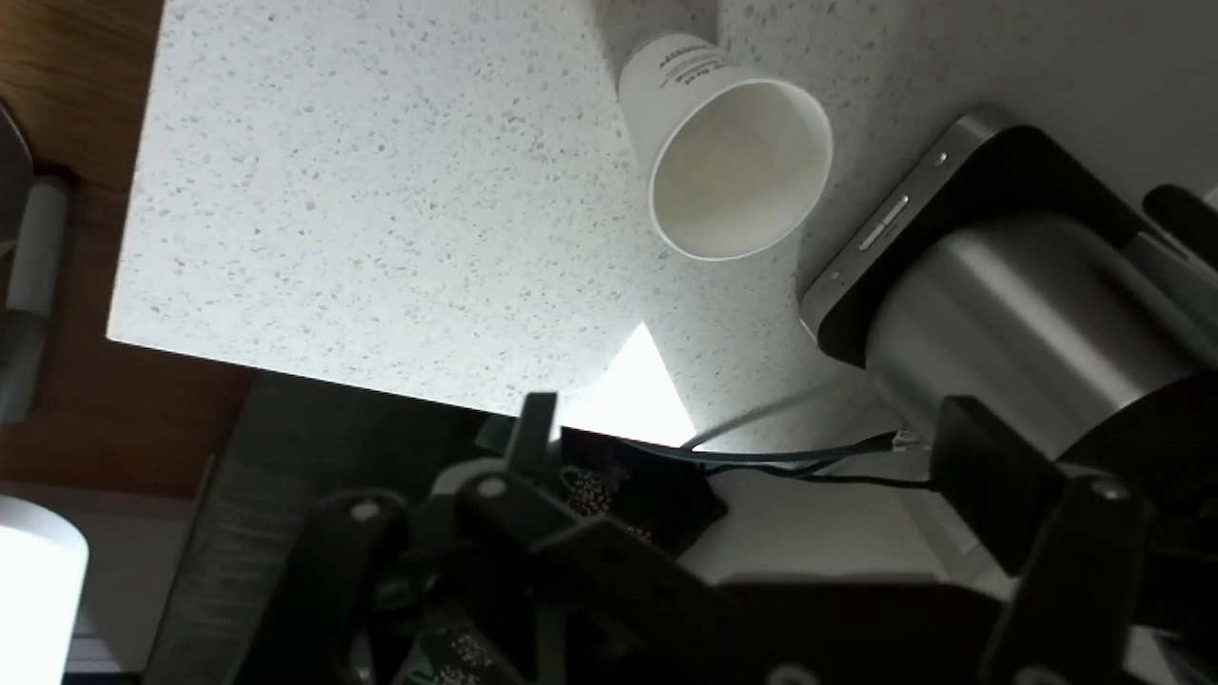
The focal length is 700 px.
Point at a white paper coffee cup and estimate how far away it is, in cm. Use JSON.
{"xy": [729, 129], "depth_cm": 32.9}
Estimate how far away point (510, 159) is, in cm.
34.8
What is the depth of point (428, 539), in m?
0.11
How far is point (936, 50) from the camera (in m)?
0.37
